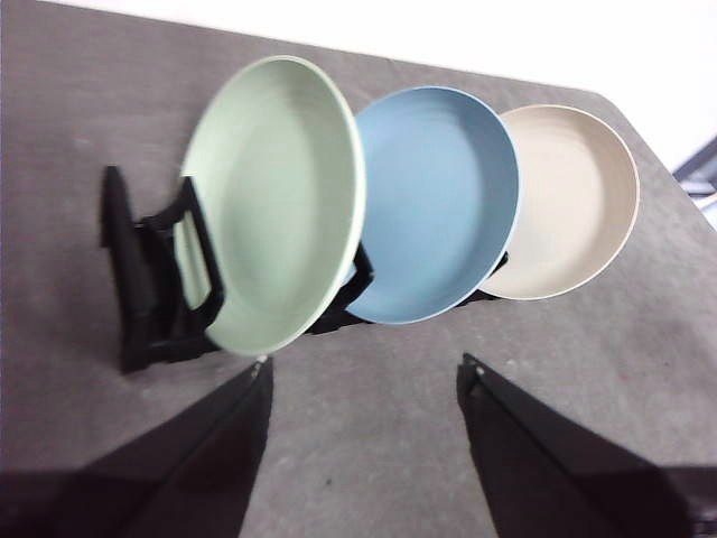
Compute the distance between the fingertips and the green plate at [275, 202].
=> About 26.3 centimetres from the green plate at [275, 202].
